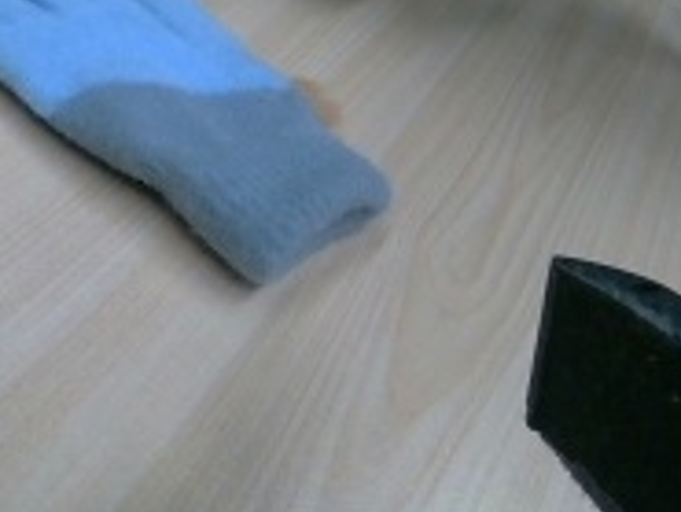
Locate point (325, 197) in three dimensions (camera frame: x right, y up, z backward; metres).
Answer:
(-0.004, 0.014, -0.190)

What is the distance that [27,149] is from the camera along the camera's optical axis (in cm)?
18.3

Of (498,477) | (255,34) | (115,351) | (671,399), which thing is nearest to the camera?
(671,399)

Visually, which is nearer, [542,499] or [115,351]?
[115,351]

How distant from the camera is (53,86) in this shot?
18.5 cm

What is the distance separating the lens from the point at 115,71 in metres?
0.196

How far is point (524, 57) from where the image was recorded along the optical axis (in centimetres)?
32.4

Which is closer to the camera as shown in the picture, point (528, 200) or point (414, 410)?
point (414, 410)

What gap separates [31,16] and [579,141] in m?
0.192

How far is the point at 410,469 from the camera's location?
173 millimetres

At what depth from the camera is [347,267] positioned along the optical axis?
0.205 m

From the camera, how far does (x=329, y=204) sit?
0.619 feet

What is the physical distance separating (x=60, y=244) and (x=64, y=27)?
0.067 m

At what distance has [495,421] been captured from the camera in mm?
193

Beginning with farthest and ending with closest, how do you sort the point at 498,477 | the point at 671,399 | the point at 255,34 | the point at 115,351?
the point at 255,34 → the point at 498,477 → the point at 115,351 → the point at 671,399

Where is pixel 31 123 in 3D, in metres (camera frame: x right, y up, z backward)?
(-0.076, 0.033, -0.188)

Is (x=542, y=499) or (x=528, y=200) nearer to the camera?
(x=542, y=499)

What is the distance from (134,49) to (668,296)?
0.515 ft

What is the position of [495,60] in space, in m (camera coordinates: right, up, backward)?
(0.055, 0.073, -0.313)

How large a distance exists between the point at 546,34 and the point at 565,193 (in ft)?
0.332

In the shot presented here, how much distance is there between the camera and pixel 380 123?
0.833 ft

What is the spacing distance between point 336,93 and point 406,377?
103 mm

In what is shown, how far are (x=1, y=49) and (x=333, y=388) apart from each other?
115 millimetres
